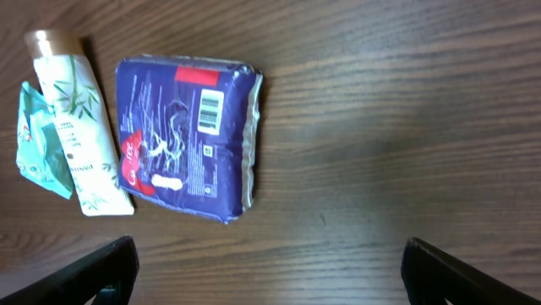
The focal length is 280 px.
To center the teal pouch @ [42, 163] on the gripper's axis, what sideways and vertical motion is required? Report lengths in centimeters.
It's 27cm to the left and 8cm down in the gripper's frame.
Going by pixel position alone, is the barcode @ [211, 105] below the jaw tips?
No.
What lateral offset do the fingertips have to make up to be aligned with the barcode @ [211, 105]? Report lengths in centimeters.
It comes to 4cm to the left.
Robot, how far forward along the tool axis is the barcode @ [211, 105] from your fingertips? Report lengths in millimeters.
Roughly 135mm.
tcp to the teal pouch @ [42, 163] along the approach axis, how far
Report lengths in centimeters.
Approx. 22cm.
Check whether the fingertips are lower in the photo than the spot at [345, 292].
No.
